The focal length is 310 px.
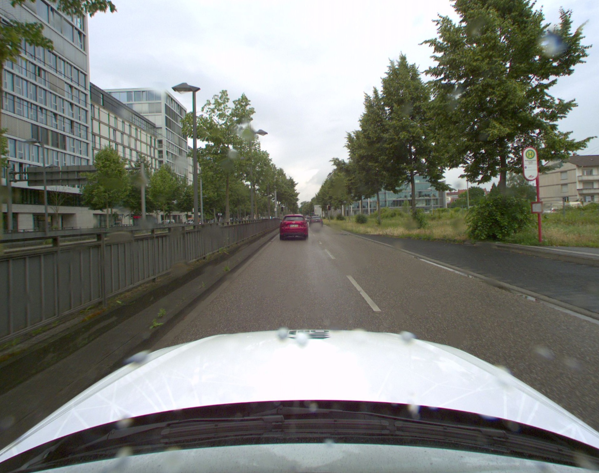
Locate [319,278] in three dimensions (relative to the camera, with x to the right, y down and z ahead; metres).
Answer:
(0.48, 1.00, 7.60)

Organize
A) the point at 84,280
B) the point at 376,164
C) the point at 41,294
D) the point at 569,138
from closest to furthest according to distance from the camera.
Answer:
the point at 41,294 < the point at 84,280 < the point at 569,138 < the point at 376,164

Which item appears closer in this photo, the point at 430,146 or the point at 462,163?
the point at 462,163

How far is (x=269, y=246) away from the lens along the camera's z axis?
1570cm

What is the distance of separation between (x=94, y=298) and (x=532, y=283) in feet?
25.0

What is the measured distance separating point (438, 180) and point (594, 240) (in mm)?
13030

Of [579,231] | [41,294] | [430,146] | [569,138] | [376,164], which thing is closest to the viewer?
[41,294]

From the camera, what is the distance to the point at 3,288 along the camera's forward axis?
2.66 meters

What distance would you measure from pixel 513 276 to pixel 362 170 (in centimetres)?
2784

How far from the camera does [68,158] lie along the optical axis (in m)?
49.5

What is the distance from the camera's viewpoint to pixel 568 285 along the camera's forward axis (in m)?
6.06

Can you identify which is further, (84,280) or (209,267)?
(209,267)

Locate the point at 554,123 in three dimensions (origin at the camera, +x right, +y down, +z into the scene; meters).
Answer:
(9.78, -4.27, 11.51)

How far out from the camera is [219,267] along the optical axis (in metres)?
8.53

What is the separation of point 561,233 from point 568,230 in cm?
134

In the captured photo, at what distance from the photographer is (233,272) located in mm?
8433

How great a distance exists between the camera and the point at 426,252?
11.8m

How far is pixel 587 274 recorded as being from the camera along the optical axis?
270 inches

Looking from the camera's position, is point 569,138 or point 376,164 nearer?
point 569,138

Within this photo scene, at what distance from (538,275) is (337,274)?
451cm

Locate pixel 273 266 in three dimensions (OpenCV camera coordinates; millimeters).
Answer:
(-797, 891, 9518)

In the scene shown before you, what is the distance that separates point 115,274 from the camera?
426 cm

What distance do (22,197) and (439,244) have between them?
56431 millimetres
